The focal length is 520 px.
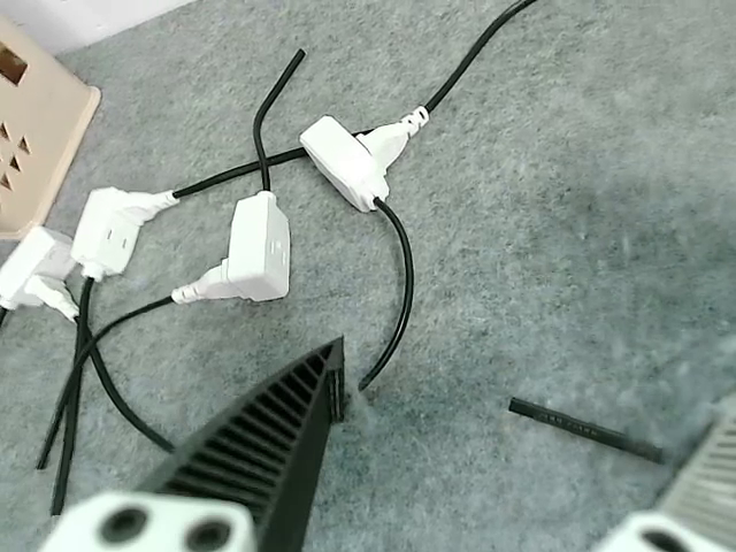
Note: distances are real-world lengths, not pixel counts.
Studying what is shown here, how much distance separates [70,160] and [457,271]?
0.327 metres

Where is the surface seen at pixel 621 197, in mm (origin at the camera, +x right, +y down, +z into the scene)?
(103, -32, 213)

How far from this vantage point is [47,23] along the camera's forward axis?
0.459 metres

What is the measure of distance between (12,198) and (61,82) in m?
0.097

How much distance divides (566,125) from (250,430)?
203 millimetres

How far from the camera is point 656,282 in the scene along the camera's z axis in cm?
19.3

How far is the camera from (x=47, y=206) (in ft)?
1.252

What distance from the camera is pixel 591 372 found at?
0.189 meters

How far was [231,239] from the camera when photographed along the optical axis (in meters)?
0.253

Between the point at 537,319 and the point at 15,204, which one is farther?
the point at 15,204

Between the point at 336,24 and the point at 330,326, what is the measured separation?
0.211 meters

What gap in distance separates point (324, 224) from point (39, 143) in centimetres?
25.0

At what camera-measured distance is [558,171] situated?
229mm

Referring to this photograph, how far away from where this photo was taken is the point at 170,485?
8.2 centimetres

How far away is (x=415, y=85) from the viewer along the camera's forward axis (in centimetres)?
28.6

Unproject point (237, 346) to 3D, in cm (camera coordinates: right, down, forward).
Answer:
(-6.5, 3.5, 25.9)

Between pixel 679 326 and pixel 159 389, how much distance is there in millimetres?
235

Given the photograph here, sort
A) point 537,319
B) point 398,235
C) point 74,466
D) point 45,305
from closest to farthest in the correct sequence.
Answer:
point 537,319
point 398,235
point 74,466
point 45,305

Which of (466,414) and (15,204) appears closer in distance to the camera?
(466,414)

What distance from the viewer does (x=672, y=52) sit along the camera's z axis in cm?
23.2

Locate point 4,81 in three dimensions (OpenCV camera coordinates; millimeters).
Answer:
(-246, -132, 350)

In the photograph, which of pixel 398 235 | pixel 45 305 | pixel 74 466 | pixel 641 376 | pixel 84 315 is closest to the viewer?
pixel 641 376

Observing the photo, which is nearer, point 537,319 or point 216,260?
point 537,319
